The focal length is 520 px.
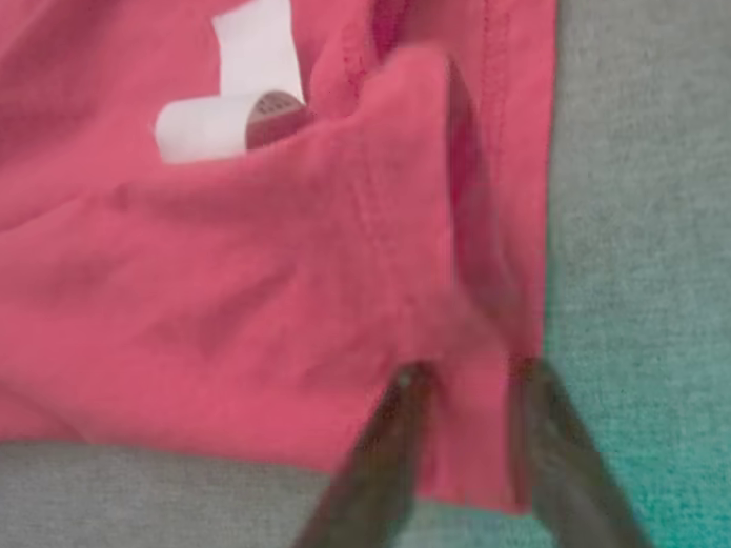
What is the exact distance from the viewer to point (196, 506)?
0.443 feet

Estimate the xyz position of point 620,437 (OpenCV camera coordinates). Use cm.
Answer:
(5.0, 3.2, 9.3)

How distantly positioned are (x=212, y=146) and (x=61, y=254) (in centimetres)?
5.5

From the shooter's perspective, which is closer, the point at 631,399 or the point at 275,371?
the point at 631,399

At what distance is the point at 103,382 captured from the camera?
0.463 ft

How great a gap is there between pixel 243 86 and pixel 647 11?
0.323 feet

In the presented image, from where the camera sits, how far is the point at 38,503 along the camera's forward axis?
161 millimetres

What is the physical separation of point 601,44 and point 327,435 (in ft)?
0.35

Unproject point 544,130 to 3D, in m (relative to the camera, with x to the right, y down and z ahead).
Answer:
(0.040, -0.032, 0.114)

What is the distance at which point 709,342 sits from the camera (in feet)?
0.29

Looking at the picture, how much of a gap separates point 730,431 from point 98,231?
15.1cm

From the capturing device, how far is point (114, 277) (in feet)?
0.46

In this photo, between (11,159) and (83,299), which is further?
(11,159)

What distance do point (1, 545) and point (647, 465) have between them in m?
0.19

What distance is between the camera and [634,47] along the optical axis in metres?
0.11

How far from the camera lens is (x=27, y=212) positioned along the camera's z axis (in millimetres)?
169

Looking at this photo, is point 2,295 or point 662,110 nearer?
point 662,110

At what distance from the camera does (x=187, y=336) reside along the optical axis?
13.4 cm

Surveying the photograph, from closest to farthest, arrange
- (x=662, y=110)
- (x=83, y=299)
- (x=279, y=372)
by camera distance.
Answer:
1. (x=662, y=110)
2. (x=279, y=372)
3. (x=83, y=299)

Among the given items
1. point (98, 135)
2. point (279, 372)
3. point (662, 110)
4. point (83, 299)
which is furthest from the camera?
point (98, 135)

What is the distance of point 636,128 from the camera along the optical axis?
10.5cm

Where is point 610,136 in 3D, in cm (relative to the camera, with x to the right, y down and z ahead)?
(5.2, -3.0, 10.7)

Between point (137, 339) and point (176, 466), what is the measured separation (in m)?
0.03
